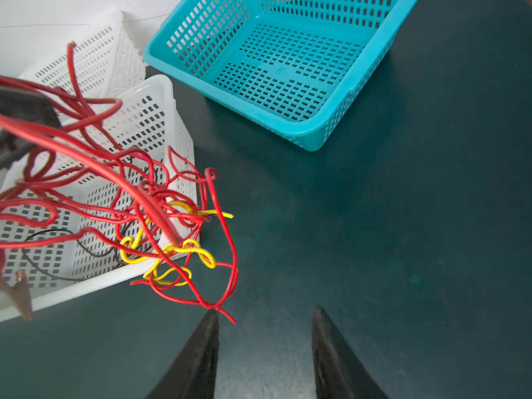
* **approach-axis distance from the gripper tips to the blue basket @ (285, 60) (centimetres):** 39.1
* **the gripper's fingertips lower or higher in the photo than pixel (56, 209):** lower
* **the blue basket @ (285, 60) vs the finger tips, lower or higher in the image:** higher
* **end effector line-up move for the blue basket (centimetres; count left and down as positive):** (-3.9, -10.9)
